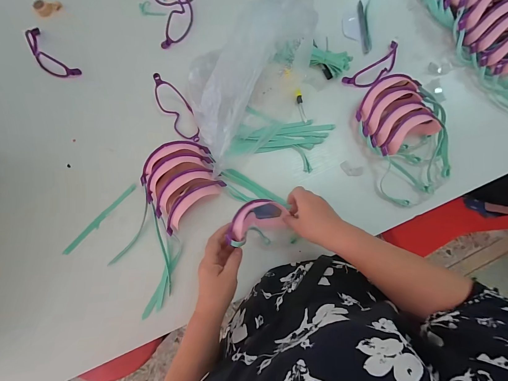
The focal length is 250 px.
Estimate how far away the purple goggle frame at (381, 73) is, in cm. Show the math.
Edge pixels: (343, 83), (397, 42)
Actual span ≈ 15.9 cm
Span in pixels = √((397 − 343)² + (83 − 42)²) = 68 px
Depth = focal length × actual span / span in pixels = 250 × 15.9 / 68 = 58.5 cm
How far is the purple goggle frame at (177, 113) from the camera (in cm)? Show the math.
Edge pixels: (153, 74), (198, 140)
Actual span ≈ 18.1 cm
Span in pixels = √((198 − 153)² + (140 − 74)²) = 80 px
Depth = focal length × actual span / span in pixels = 250 × 18.1 / 80 = 56.6 cm
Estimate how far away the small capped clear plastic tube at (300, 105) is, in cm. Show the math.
Edge pixels: (297, 89), (304, 122)
Actual span ≈ 7.7 cm
Span in pixels = √((304 − 297)² + (122 − 89)²) = 34 px
Depth = focal length × actual span / span in pixels = 250 × 7.7 / 34 = 56.6 cm
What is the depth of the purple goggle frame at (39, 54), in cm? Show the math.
Edge pixels: (24, 31), (70, 77)
Actual span ≈ 15.6 cm
Span in pixels = √((70 − 24)² + (77 − 31)²) = 65 px
Depth = focal length × actual span / span in pixels = 250 × 15.6 / 65 = 60.0 cm
